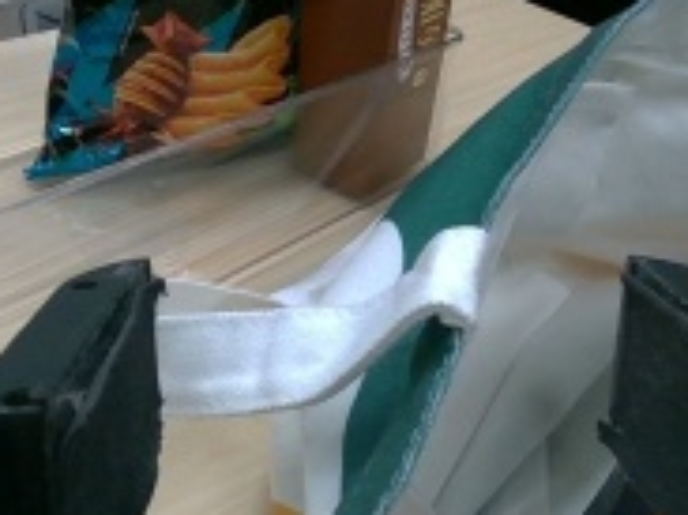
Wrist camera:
Compare the depth of the spot at <204, 246> and the spot at <336, 419>. Which is farther? The spot at <204, 246>.
What's the distance between the spot at <204, 246> and the spot at <336, 419>? 19.4 centimeters.
For my depth test, please say which of the spot at <122, 419> and the spot at <558, 88> is the farther object. The spot at <558, 88>.
